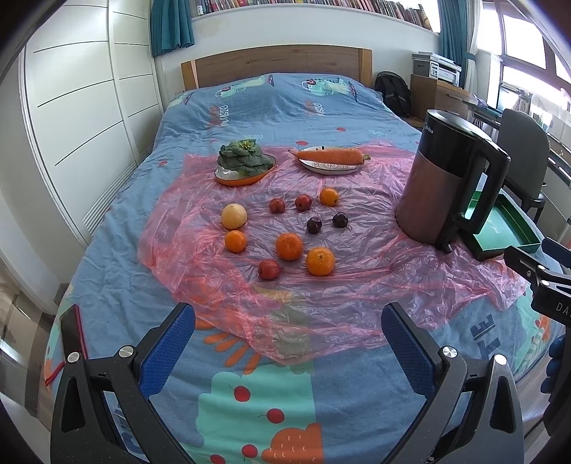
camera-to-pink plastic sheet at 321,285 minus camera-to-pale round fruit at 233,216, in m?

-0.094 meters

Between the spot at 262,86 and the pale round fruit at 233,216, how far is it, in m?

1.053 meters

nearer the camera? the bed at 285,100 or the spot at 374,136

the spot at 374,136

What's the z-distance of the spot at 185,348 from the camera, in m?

0.255 meters

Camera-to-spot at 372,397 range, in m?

0.195 meters

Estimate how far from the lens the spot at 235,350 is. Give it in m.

0.254 meters

